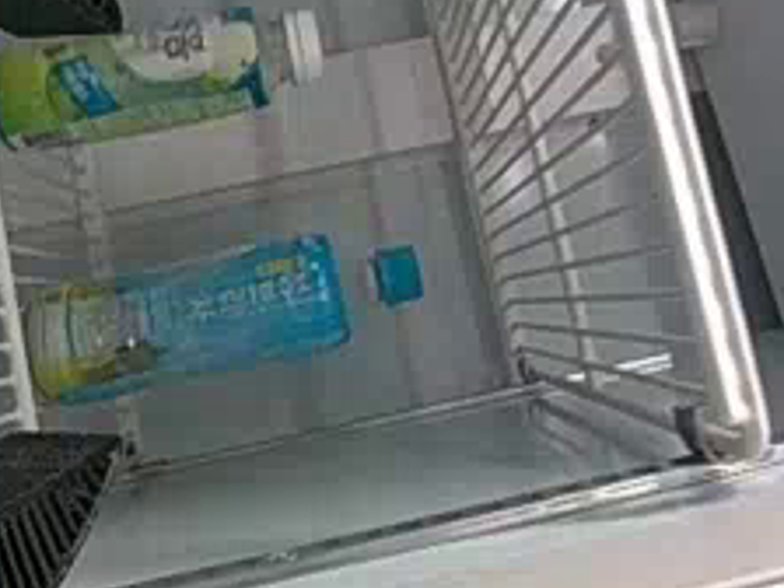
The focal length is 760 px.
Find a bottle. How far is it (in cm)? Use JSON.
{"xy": [176, 75], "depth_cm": 39.8}
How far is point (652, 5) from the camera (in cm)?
24.1
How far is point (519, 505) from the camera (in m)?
0.254
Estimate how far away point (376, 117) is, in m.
0.576
